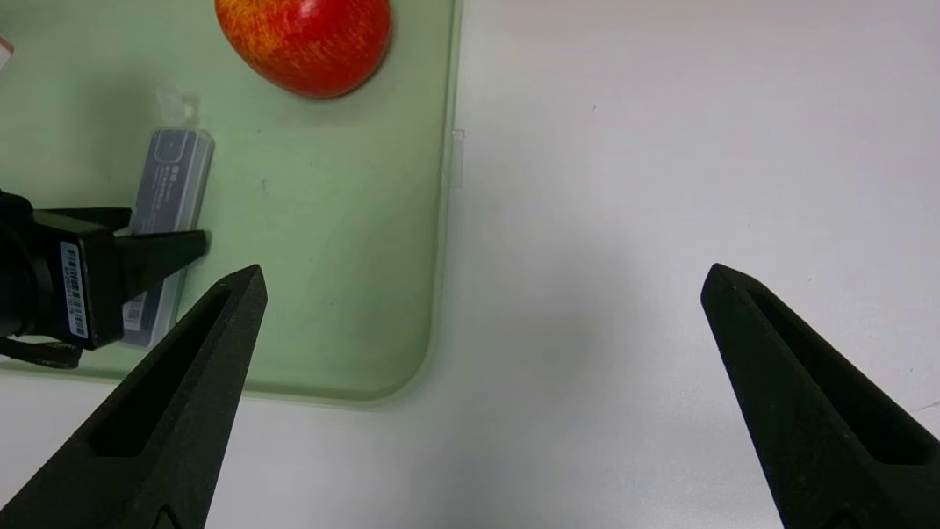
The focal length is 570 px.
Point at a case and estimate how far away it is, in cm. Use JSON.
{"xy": [169, 177], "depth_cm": 31.5}
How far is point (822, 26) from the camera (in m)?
0.247
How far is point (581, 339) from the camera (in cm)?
25.4
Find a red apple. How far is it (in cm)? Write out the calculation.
Location: (306, 32)
Opposite edges: (230, 43), (389, 43)
Size in pixels = 389 − 230 = 159 px
True size ≈ 7.5 cm
Depth = focal length × true size ÷ size in pixels = 570 × 7.5 ÷ 159 = 26.9 cm
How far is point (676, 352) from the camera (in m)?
0.242
